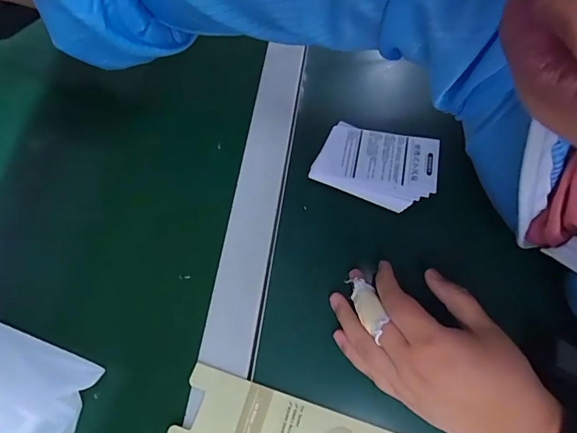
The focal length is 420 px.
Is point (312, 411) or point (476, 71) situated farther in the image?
point (312, 411)

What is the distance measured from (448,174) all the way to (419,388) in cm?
18.9

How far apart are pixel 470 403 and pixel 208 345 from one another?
185mm

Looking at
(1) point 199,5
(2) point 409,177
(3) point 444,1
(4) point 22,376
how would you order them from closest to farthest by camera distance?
(3) point 444,1 < (1) point 199,5 < (4) point 22,376 < (2) point 409,177

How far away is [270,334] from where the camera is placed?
0.326 metres

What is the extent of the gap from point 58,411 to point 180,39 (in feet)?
0.954

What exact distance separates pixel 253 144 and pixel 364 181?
0.113 m

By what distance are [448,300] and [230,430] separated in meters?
0.177

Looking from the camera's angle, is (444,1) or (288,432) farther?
(288,432)

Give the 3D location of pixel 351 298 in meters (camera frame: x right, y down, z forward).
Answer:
(0.048, 0.062, 0.315)

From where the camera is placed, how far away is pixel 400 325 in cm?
27.4

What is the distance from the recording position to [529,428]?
0.777 feet

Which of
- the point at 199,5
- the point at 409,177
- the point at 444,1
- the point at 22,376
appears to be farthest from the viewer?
the point at 409,177

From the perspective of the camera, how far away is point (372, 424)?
289 mm

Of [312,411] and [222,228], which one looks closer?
[312,411]

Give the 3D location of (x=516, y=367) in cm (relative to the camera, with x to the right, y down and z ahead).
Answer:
(13.8, 9.1, 25.2)

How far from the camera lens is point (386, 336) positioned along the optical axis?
27.9 cm

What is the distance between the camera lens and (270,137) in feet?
1.271

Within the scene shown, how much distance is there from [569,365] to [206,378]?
9.71 inches

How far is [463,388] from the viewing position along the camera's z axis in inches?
9.93

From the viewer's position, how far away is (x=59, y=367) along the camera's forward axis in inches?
11.45

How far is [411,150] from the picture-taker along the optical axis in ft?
1.175

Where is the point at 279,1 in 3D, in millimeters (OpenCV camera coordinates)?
(-5, -119, 230)
